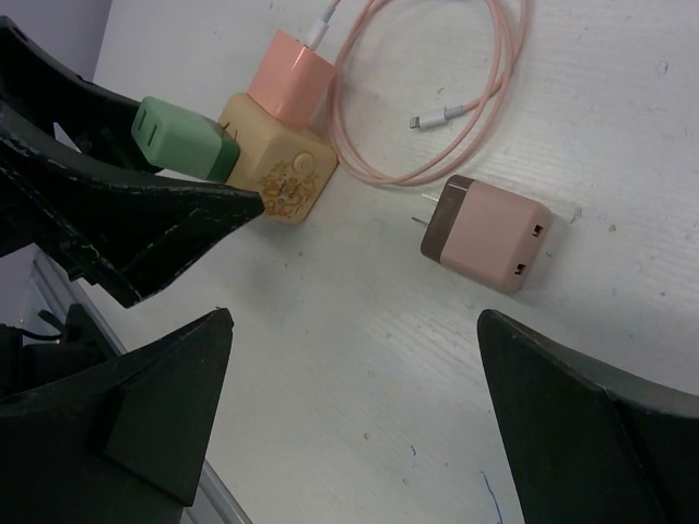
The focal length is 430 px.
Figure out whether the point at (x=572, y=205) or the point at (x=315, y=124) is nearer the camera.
the point at (x=572, y=205)
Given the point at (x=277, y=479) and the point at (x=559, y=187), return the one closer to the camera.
the point at (x=559, y=187)
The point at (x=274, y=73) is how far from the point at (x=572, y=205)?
about 17.6 cm
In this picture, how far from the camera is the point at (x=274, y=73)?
about 24.7 cm
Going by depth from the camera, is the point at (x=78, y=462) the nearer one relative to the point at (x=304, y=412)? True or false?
true
